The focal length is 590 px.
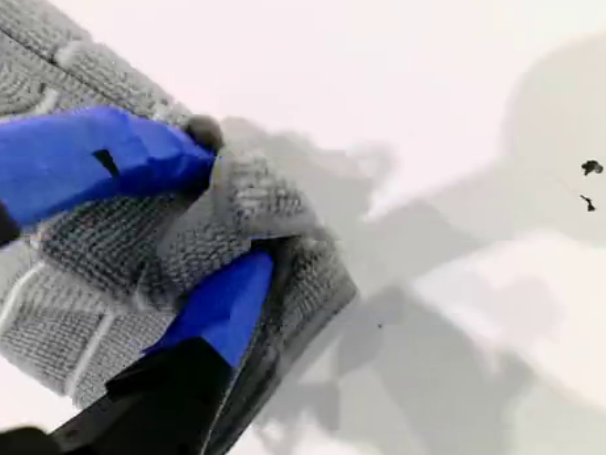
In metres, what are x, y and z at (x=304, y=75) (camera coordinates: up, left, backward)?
(0.036, 0.000, -0.140)

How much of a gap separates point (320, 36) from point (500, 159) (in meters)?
0.05

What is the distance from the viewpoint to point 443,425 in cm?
17.5

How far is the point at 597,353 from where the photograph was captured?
0.499 feet

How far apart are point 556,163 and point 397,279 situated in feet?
0.16

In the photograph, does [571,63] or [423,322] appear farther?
[423,322]

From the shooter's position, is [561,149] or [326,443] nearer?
[561,149]

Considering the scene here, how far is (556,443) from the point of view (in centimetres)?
16.5

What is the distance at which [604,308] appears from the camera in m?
0.15

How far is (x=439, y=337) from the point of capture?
0.16 meters

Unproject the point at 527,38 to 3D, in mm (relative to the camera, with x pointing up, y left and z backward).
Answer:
(39, -47, -122)

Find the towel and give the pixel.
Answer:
(3,29)

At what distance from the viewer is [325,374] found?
0.584ft

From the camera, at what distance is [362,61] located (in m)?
0.14

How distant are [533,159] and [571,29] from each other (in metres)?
0.03

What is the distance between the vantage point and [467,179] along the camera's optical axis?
14.0 cm

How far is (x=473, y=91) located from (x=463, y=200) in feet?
0.09
